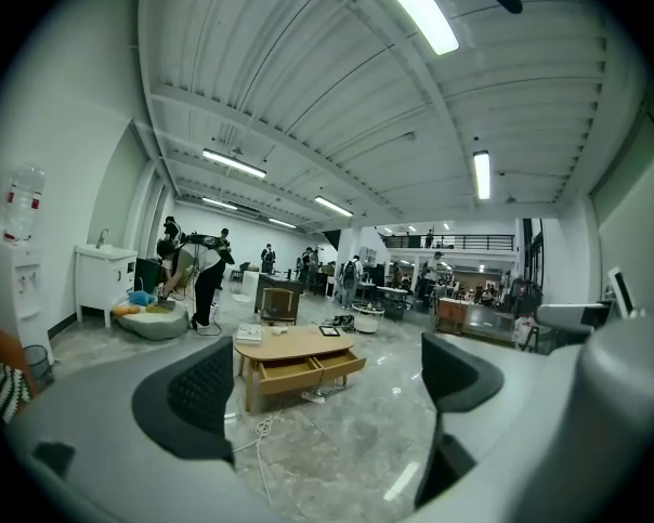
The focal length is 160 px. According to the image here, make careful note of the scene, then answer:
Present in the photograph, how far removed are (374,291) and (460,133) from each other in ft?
13.498

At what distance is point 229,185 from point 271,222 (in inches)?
72.64

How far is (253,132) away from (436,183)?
3136 millimetres

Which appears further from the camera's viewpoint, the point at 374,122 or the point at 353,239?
the point at 353,239

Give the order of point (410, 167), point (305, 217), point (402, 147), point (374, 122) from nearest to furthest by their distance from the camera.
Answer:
1. point (374, 122)
2. point (402, 147)
3. point (410, 167)
4. point (305, 217)

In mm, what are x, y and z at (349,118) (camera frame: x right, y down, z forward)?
(265, -1762, 1628)

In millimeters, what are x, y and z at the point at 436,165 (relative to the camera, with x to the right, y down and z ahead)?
(1721, -1517, 2063)

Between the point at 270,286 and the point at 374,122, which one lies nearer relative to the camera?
the point at 374,122

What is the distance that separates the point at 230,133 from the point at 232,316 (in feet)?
9.955

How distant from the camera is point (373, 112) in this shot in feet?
4.794

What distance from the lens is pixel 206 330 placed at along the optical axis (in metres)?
1.786

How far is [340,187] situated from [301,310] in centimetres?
294.0

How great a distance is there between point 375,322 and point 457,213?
3.172 meters

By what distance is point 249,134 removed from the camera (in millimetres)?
2051

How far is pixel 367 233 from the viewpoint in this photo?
5.395 meters

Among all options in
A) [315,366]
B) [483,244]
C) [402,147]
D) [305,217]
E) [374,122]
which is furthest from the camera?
[305,217]

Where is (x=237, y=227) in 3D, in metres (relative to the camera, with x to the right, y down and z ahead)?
(-3.084, -1.153, 5.233)

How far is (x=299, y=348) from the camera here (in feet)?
3.634

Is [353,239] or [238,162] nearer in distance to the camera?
[238,162]

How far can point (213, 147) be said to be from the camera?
7.734 feet

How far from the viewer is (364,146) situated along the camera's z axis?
209.5 cm

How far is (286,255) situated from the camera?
5.881 m

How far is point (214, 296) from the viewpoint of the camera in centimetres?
340.0
